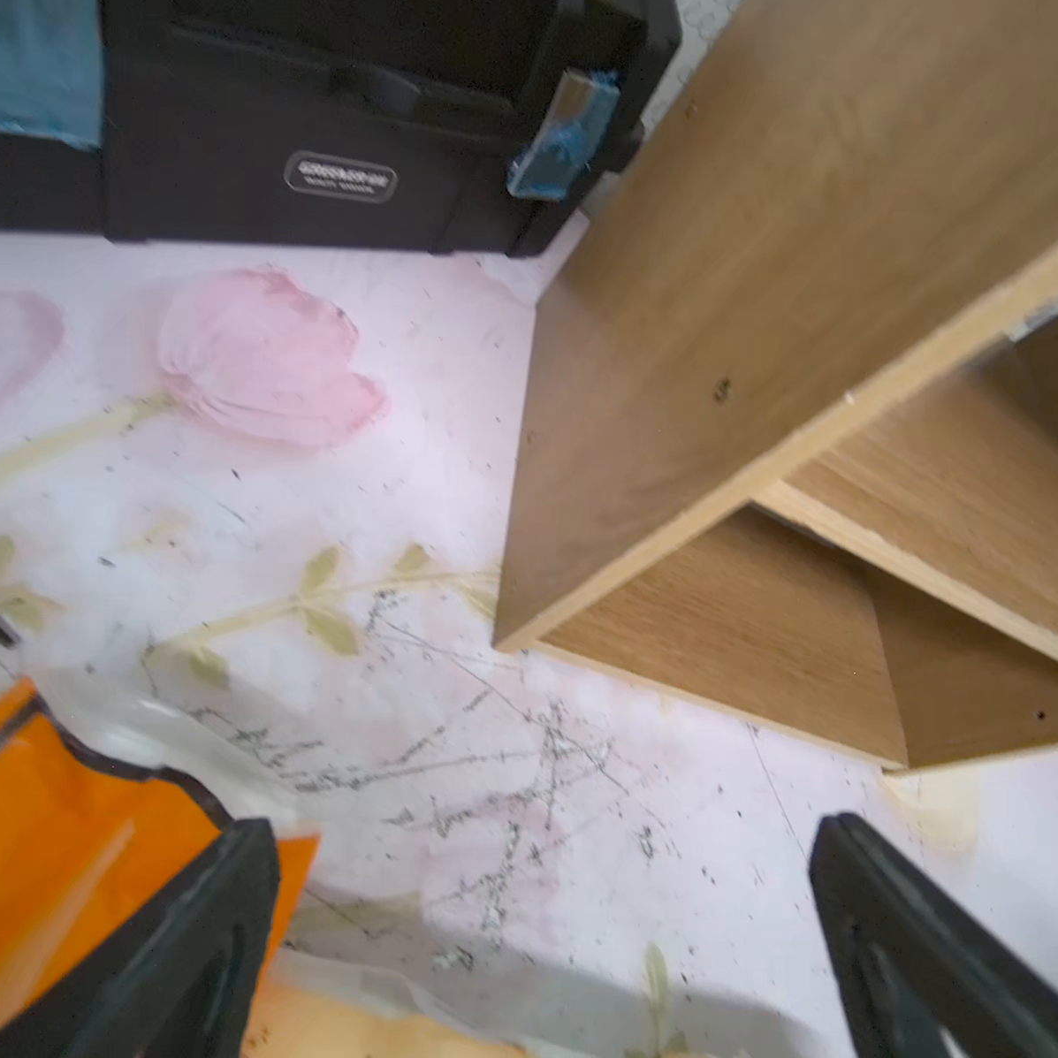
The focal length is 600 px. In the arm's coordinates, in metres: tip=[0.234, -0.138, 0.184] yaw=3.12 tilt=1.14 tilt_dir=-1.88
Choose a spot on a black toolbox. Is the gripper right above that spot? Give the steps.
Black toolbox: pixel (300, 120)
Going straight down, the gripper lands at: (300, 899)
Gap right in the picture ≈ -0.081 m
Gap up in the picture ≈ 0.283 m
Picture right, in the arm's axes = (cos(yaw), sin(yaw)) = (cos(3.12), sin(3.12)) = (-1.000, 0.022)
Picture up, in the arm's axes = (-sin(yaw), cos(yaw)) = (-0.022, -1.000)
Move = gap right · picture right + gap up · picture up = -0.081 · (-1.000, 0.022) + 0.283 · (-0.022, -1.000) = (0.075, -0.285) m
Goal = tip + move = (0.234, -0.138) + (0.075, -0.285) = (0.309, -0.423) m
Distance to move = √(0.075² + (-0.285)²) = 0.295 m
Lined up (within 0.02 m)? 0.295 ≥ 0.02, so no
